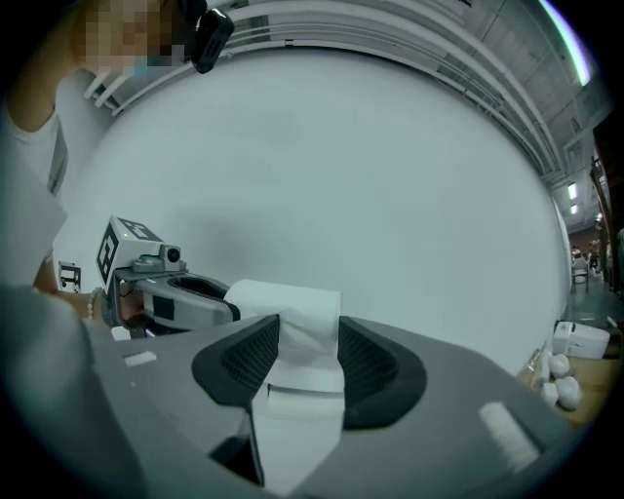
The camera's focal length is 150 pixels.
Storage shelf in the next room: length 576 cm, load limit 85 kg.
How far away does the roll located at (288, 304) sit from the point where this was shot, in centimetres? Around 11.5 centimetres
So how far is the roll located at (288, 304) from the spot at pixel (218, 258), in centimetres? Around 16.7 centimetres
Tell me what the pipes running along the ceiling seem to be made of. They look like they're made of painted metal, though plastic is possible.
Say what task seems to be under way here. Someone seems to be using hand-held grippers to handle a white object that looks like a roll of paper or tape.
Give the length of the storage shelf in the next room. The storage shelf is 576 cm long.
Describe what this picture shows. A fisheye view from a gripper shows its dark ridged fingers around a white, roll-like object, with a second gripper bearing black-and-white markers and a person's arm on the left, a large plain pale surface behind, and white pipes overhead.
